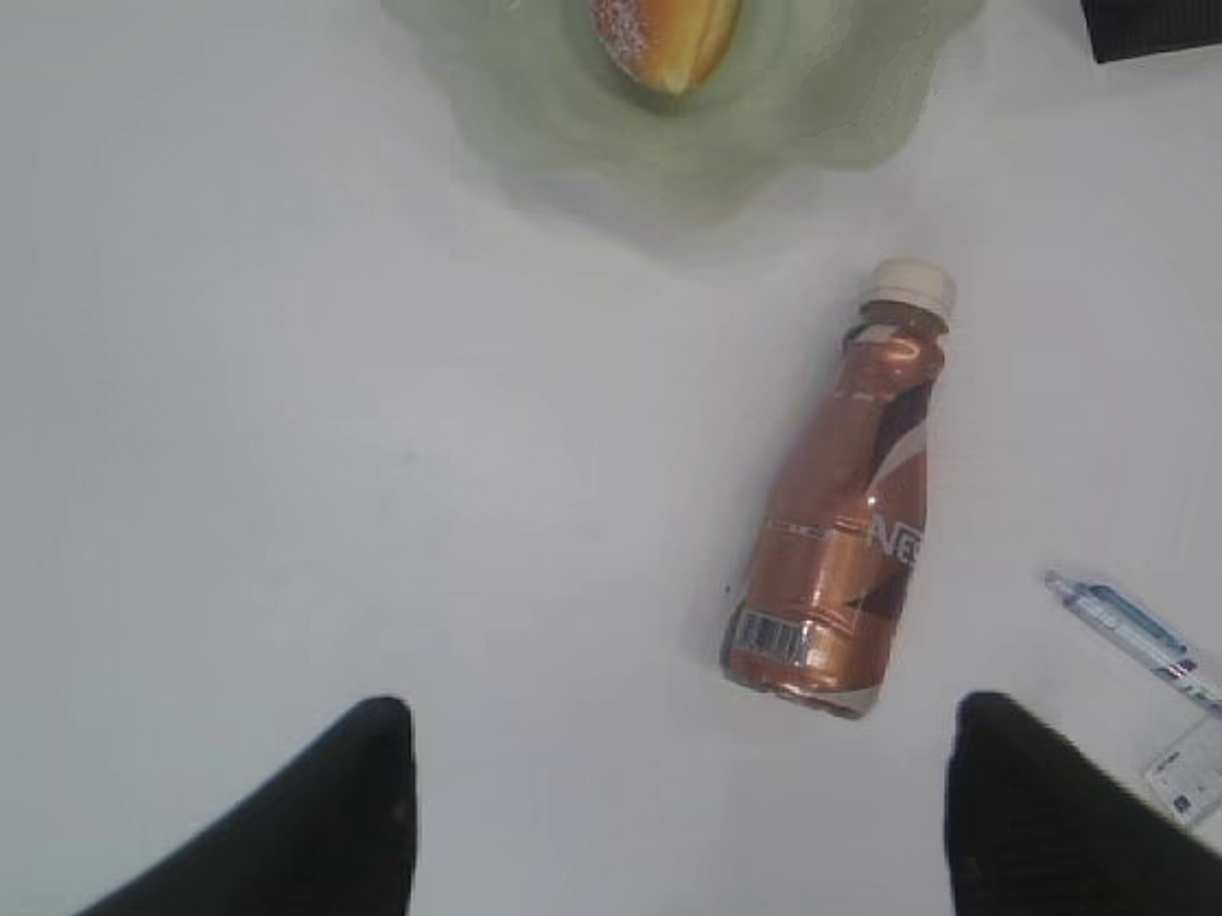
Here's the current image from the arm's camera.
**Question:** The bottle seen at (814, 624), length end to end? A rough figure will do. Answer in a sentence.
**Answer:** The object referred to as the bottle seen at (814, 624) is roughly 162 mm long.

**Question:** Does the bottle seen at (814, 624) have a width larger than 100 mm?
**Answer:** Nope.

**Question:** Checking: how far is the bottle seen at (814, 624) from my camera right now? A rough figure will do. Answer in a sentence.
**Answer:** The distance between the lens and the bottle seen at (814, 624) is 359 mm.

